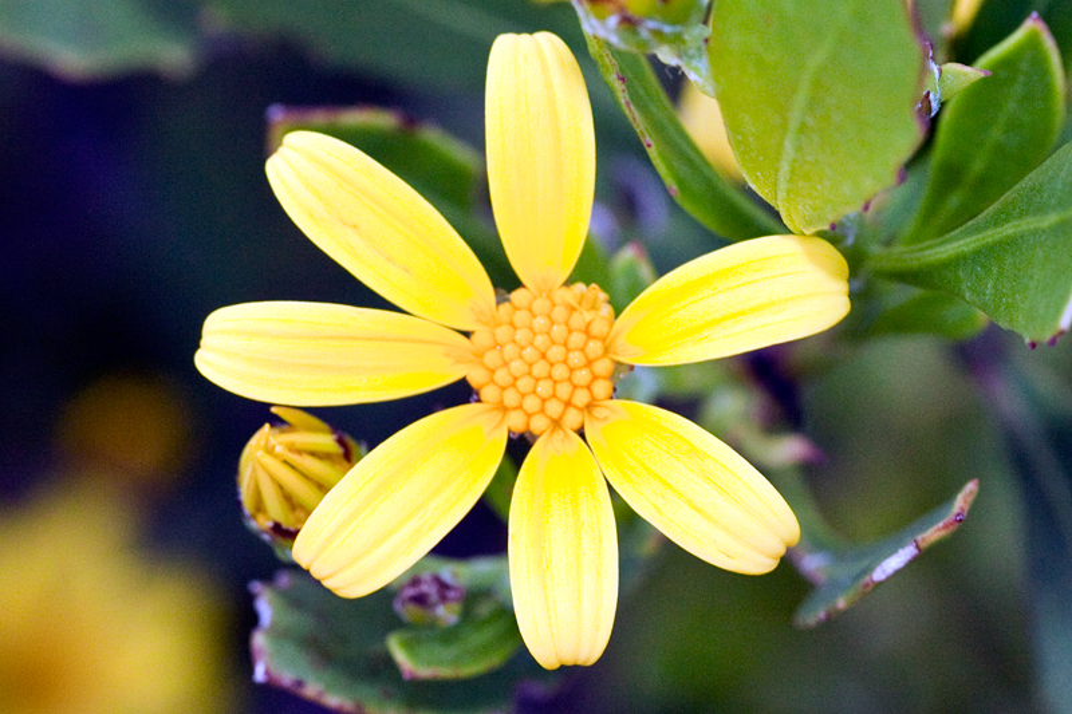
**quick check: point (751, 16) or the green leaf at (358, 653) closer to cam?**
point (751, 16)

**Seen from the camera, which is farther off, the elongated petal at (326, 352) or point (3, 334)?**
point (3, 334)

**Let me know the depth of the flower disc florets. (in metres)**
0.086 m

